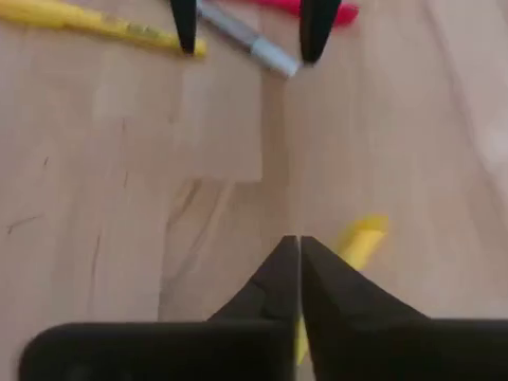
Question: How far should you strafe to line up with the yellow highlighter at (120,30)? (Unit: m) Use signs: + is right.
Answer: -0.096

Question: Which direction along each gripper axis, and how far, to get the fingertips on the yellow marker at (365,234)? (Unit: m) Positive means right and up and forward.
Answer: +0.039, -0.024, +0.056

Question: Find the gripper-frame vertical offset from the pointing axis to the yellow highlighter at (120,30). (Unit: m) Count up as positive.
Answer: +0.074

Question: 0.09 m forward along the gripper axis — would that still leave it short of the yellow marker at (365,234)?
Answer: No.

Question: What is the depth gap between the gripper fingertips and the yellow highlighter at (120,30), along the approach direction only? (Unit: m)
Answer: 0.124

